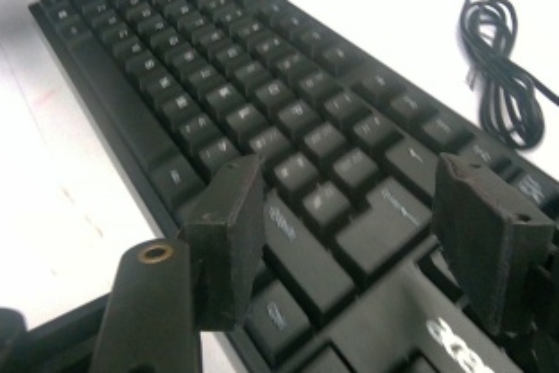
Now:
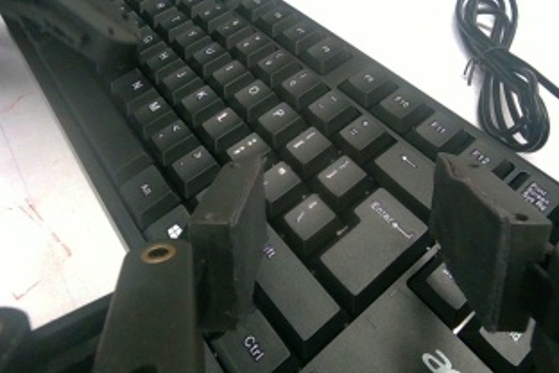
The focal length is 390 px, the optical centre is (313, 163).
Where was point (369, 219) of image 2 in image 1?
[380, 206]
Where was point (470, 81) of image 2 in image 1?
[472, 86]
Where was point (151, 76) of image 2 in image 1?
[177, 74]
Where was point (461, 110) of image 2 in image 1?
[463, 110]
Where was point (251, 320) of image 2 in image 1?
[274, 292]
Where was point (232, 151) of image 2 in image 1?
[253, 143]
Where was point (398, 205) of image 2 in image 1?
[406, 194]
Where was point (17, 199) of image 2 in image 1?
[51, 185]
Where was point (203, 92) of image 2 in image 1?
[225, 89]
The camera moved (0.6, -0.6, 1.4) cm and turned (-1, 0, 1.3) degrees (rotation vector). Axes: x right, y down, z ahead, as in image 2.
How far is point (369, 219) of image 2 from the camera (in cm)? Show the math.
Same point in image 1: (380, 206)
Lens distortion: small
Without the rotation = (380, 206) rotated by (1, 0, -1.3) degrees = (381, 198)
Disparity in y = 198 - 219 = -21 px
Pixels from centre = 198 - 163 = 35 px
Depth = (focal length × move down - pixels from centre × move ahead) / disparity = (390 × (-0.6) - 35 × 1.4) / (-21) = (-234 - 49) / (-21) = -283 / (-21) = 13.5 cm
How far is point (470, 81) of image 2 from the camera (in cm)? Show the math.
Same point in image 1: (472, 86)
Lens distortion: small
Without the rotation = (472, 86) rotated by (1, 0, -1.3) degrees = (471, 75)
Disparity in y = 75 - 81 = -6 px, too small to triangulate
Depth by eye ≈ 18.6 cm
